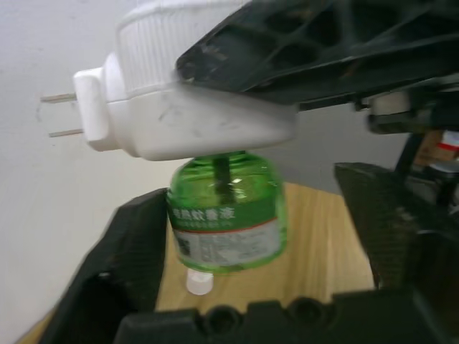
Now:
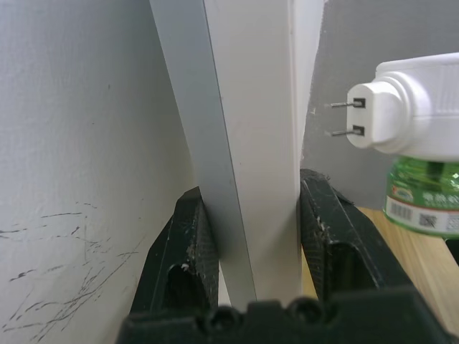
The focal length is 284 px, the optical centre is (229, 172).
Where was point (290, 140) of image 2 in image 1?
moved
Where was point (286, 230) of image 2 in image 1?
moved
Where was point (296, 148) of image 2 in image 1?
moved
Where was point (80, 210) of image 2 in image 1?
out of view
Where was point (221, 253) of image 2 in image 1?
on the gripper
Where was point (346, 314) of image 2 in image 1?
on the gripper
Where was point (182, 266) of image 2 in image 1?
on the gripper
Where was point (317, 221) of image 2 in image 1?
on the gripper
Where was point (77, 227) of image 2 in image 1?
out of view
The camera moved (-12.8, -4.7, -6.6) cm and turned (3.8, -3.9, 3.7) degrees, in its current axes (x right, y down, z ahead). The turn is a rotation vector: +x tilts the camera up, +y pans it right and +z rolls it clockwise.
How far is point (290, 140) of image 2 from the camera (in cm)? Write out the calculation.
Match in image 1: it moved, so can't triangulate
Depth by eye ≈ 6.6 cm
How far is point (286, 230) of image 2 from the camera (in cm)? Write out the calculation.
Match in image 1: it moved, so can't triangulate
Depth by eye ≈ 8.2 cm
